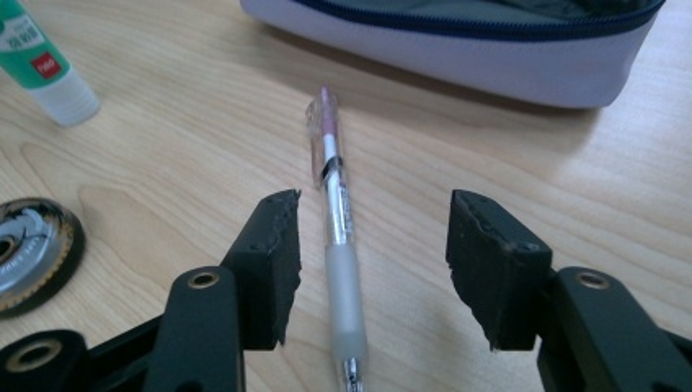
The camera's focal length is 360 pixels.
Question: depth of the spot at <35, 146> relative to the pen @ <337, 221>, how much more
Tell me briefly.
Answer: Approximately 0.057 m.

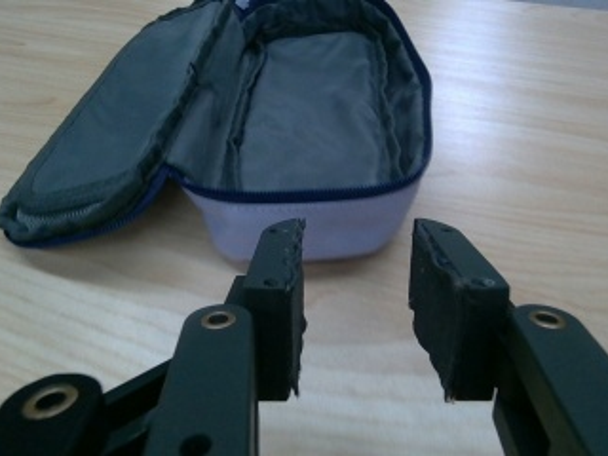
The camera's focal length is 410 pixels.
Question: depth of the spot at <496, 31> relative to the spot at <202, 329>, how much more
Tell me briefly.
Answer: Approximately 0.270 m.

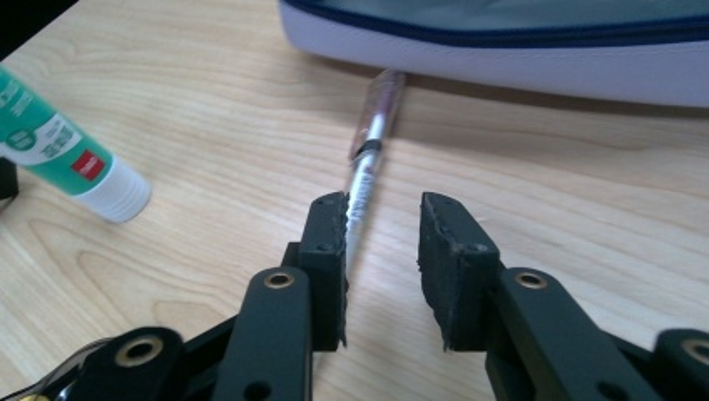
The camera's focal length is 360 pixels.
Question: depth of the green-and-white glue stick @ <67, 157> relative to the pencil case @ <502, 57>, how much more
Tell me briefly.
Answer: Approximately 0.024 m.

